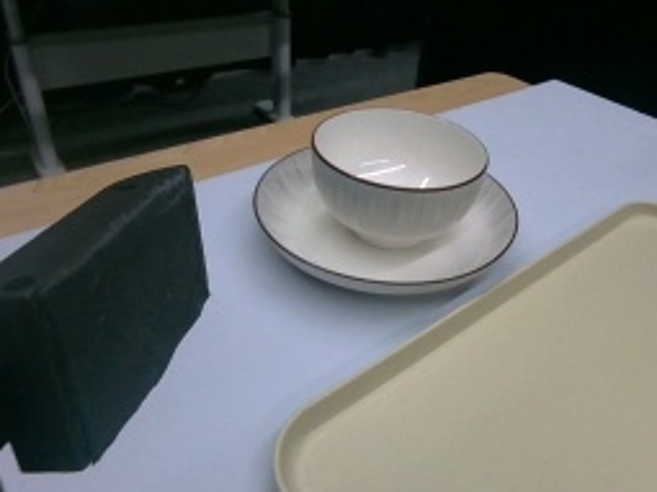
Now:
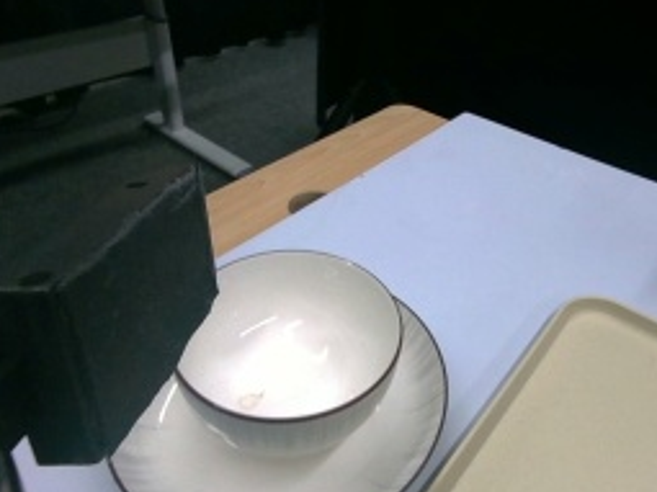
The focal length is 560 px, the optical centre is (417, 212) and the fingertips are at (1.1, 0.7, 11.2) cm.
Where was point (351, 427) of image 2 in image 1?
[440, 220]
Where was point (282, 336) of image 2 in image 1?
[390, 174]
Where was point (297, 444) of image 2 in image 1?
[400, 217]
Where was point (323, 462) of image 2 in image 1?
[422, 256]
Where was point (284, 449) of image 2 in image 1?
[390, 222]
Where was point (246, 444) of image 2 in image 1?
[363, 207]
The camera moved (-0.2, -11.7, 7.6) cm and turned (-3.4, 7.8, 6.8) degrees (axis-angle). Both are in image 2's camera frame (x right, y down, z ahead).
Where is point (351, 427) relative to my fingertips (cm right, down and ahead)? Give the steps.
Same point in image 1: (440, 220)
Lens distortion: small
With the camera's turn undone = (440, 220) rotated by (3.4, -7.8, -6.8) degrees = (363, 188)
Parallax in y = 188 − 427 = -239 px
Pixels from centre = 188 − 212 = -24 px
Depth = (focal length × move down − pixels from centre × move ahead) ÷ parallax = (560 × (-11.7) − (-24) × 7.6) ÷ (-239) = (-6552 − (-182.4)) ÷ (-239) = -6369.6 ÷ (-239) = 26.7 cm
Right of the camera = (x − centre x) × depth ÷ focal length = (351 − 417) × 26.7 ÷ 560 = -3.1 cm
Down from the camera = (y − centre y) × depth ÷ focal length = (427 − 212) × 26.7 ÷ 560 = 10.3 cm
Offset = (right, down, depth) − fingertips = (-3.1, 10.3, 26.7) − (1.1, 0.7, 11.2) = (-4.2, 9.6, 15.5) cm
Is that point where the fingertips would close? no
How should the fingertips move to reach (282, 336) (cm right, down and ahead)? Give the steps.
Same point in image 1: (390, 174)
Lens distortion: small
With the camera's turn undone = (390, 174) rotated by (3.4, -7.8, -6.8) degrees = (306, 148)
Parallax in y = 148 − 336 = -188 px
Pixels from centre = 148 − 212 = -64 px
Depth = (focal length × move down − pixels from centre × move ahead) ÷ parallax = (560 × (-11.7) − (-64) × 7.6) ÷ (-188) = (-6552 − (-486.4)) ÷ (-188) = -6065.6 ÷ (-188) = 32.3 cm
Right of the camera = (x − centre x) × depth ÷ focal length = (282 − 417) × 32.3 ÷ 560 = -7.8 cm
Down from the camera = (y − centre y) × depth ÷ focal length = (336 − 212) × 32.3 ÷ 560 = 7.2 cm
Offset = (right, down, depth) − fingertips = (-7.8, 7.2, 32.3) − (1.1, 0.7, 11.2) = (-8.9, 6.5, 21.1) cm
Is that point where the fingertips would close? no
